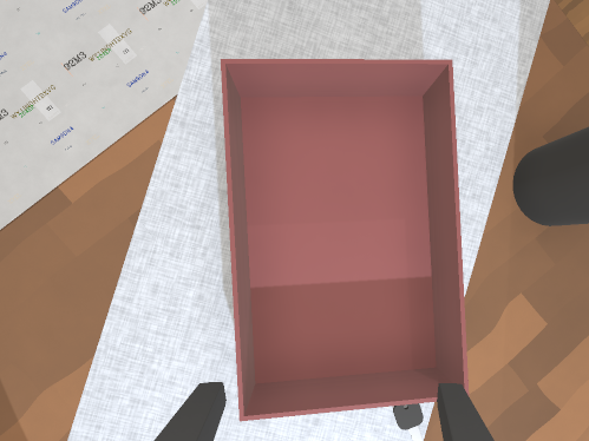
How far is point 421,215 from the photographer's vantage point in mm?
363

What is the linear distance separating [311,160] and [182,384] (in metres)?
0.202

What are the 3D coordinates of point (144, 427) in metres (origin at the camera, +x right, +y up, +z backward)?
(-0.112, -0.160, -0.363)

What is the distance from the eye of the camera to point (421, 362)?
356 mm

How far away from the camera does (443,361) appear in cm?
33.5

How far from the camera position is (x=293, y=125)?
1.211 ft

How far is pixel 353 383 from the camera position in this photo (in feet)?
1.099

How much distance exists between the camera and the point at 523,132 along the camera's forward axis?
1.205ft

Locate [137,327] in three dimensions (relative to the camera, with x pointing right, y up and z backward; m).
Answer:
(-0.117, -0.083, -0.367)

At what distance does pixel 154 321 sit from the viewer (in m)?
0.367

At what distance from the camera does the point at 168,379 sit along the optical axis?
0.364m
